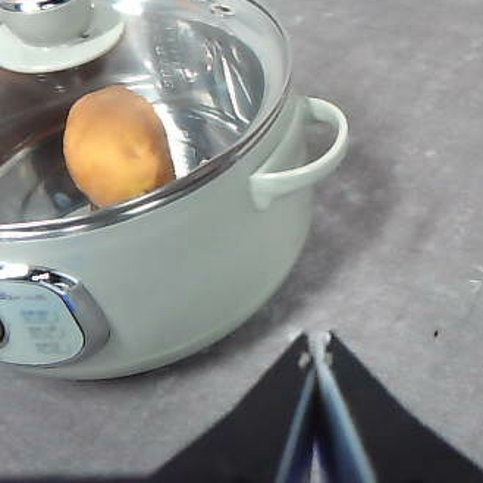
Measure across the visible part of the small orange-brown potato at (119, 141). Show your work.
Real size ≈ 6.0 cm
Edges: (65, 160), (164, 127)
Size in pixels = √((164 - 65)² + (160 - 127)²) = 104 px
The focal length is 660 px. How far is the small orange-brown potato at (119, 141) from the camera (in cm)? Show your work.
Distance = focal length · real size / size in pixels = 660 · 6.0 / 104 = 38.1 cm
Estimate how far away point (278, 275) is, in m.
0.391
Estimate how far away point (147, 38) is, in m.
0.431
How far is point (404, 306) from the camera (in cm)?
41.6
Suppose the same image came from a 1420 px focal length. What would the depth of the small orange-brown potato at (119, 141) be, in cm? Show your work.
Distance = focal length · real size / size in pixels = 1420 · 6.0 / 104 = 81.9 cm
